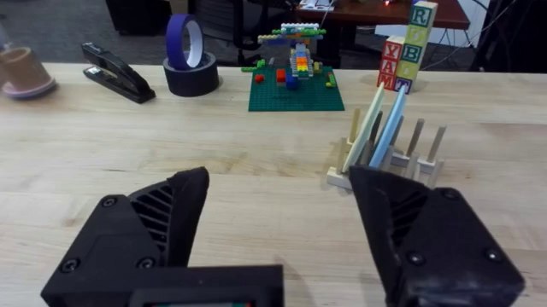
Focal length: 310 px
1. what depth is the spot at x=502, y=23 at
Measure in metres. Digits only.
1.654
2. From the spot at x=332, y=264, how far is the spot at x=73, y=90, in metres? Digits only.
0.555
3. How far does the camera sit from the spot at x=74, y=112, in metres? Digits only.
0.520
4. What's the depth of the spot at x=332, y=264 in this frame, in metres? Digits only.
0.308
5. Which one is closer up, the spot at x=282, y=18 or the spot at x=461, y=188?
spot at x=461, y=188
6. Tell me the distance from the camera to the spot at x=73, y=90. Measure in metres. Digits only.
0.578
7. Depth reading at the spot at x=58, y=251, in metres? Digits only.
0.322
